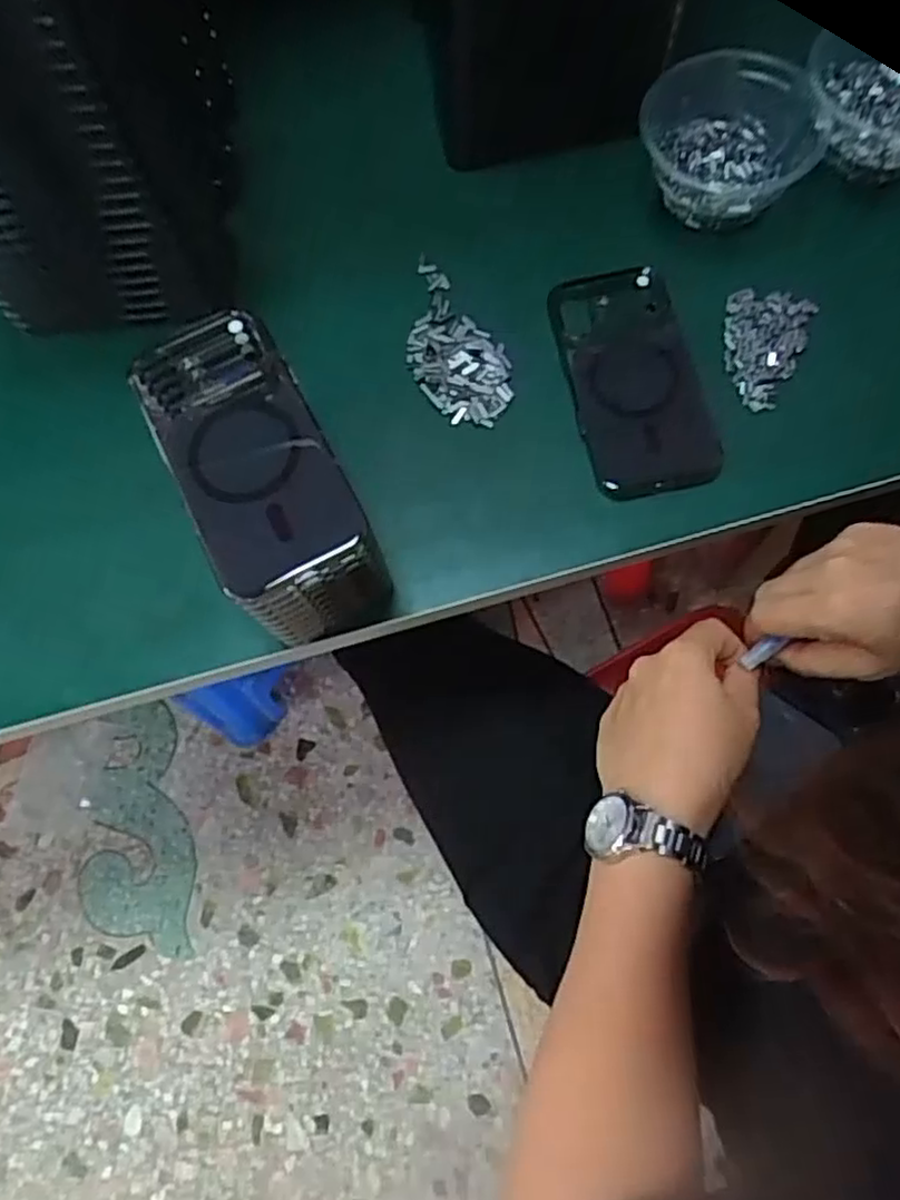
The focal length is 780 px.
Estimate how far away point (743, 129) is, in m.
0.493
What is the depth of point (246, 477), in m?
0.376
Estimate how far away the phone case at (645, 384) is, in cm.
48.5
